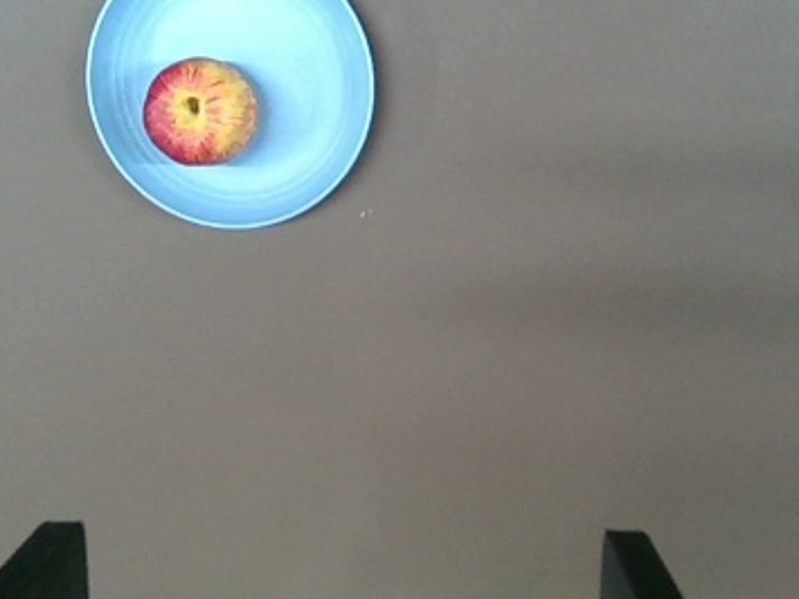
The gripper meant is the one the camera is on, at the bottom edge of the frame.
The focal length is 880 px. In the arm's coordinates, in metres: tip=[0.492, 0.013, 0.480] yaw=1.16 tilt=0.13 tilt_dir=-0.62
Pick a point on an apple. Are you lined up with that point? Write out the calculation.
Apple: pixel (201, 111)
Where the gripper would land: (403, 195)
Offset right in the image ≈ -0.127 m
Offset up in the image ≈ 0.067 m
Image right, in the arm's axes = (cos(yaw), sin(yaw)) = (cos(1.16), sin(1.16)) = (0.399, 0.917)
Image up, in the arm's axes = (-sin(yaw), cos(yaw)) = (-0.917, 0.399)
Move = offset right × image right + offset up × image up = -0.127 × (0.399, 0.917) + 0.067 × (-0.917, 0.399) = (-0.112, -0.090) m
Goal = tip + move = (0.492, 0.013) + (-0.112, -0.090) = (0.380, -0.077) m
Distance to move = √((-0.112)² + (-0.090)²) = 0.144 m
Lined up (within 0.02 m)? 0.144 ≥ 0.02, so no
